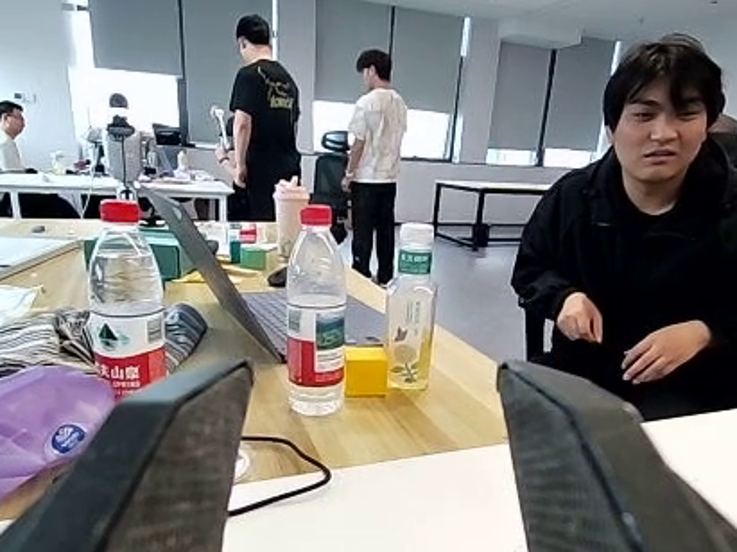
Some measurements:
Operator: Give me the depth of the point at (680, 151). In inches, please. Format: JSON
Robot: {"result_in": 36.6}
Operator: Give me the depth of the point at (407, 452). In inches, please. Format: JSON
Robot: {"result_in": 20.3}
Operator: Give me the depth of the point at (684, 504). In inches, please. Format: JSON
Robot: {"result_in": 2.3}
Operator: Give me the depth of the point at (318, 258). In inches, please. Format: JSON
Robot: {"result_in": 22.0}
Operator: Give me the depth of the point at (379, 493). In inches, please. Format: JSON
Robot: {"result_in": 16.6}
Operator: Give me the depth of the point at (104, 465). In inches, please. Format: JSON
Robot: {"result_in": 2.5}
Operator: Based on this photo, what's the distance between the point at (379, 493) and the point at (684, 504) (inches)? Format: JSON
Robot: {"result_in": 15.6}
